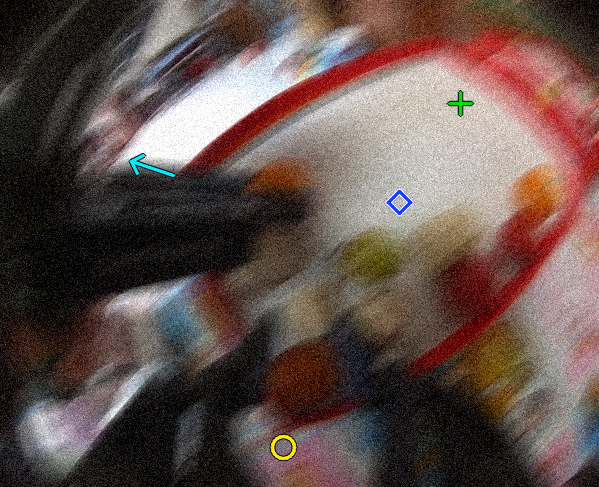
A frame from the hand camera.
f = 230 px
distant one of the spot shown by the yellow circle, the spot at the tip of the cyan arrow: spot at the tip of the cyan arrow
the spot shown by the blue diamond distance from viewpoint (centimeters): 13.3
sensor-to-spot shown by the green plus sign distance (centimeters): 13.4
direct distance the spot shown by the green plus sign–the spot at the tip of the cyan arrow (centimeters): 355.1
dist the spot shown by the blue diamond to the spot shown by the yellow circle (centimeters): 17.8
